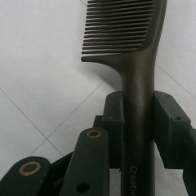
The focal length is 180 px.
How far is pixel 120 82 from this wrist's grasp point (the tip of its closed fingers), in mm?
27

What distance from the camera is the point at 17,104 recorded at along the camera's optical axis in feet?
0.46

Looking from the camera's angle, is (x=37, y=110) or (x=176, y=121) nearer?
(x=176, y=121)

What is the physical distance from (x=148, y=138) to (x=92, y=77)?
0.07m

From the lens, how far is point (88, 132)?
2.82 inches

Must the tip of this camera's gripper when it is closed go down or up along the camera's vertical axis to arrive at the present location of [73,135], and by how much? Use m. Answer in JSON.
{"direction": "down", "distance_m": 0.020}

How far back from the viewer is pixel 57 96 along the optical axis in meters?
0.14

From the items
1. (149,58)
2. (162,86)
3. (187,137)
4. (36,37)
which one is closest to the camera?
(187,137)

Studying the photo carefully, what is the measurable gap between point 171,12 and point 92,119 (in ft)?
0.34

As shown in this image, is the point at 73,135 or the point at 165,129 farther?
the point at 73,135

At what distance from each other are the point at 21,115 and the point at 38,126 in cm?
1.5

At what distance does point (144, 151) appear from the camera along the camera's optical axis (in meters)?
0.08

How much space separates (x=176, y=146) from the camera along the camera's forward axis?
0.07 m

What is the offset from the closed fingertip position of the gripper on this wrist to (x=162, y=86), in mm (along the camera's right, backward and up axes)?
(23, -13, 15)

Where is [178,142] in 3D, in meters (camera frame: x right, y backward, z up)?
(0.033, -0.068, -0.018)

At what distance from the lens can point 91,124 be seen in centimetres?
12.8

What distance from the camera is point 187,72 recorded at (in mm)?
122

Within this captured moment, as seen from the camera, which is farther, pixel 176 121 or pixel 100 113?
pixel 100 113

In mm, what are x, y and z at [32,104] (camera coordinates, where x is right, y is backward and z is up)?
(-47, -137, -5)

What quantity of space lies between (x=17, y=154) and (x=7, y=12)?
0.11 meters

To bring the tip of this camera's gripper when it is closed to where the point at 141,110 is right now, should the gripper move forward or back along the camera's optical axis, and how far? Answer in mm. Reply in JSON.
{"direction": "back", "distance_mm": 26}

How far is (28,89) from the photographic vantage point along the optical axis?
0.459 feet

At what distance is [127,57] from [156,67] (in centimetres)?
4.8

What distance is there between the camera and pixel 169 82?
12.3cm

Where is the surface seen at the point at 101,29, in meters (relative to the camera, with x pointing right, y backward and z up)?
(0.002, -0.095, 0.036)

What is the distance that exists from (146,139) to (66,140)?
65mm

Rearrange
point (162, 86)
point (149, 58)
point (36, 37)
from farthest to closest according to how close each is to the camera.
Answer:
point (36, 37) > point (162, 86) > point (149, 58)
